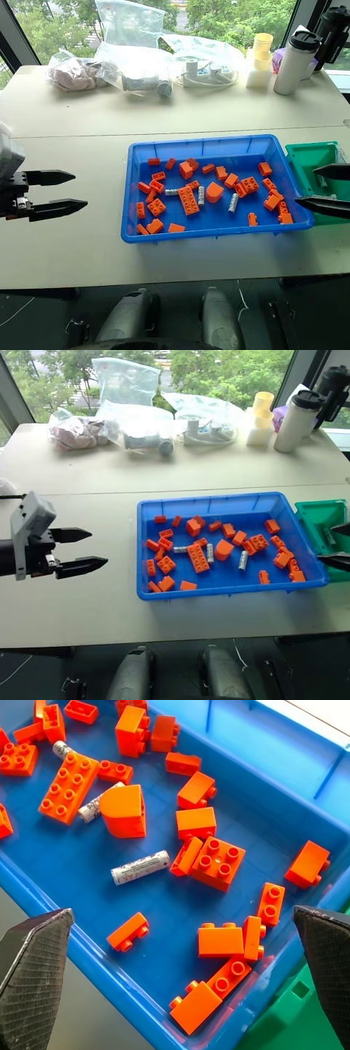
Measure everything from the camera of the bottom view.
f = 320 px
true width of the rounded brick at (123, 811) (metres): 0.033
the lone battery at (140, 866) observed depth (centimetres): 24.5
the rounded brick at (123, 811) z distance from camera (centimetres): 24.3
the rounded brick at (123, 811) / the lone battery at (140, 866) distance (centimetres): 4.4
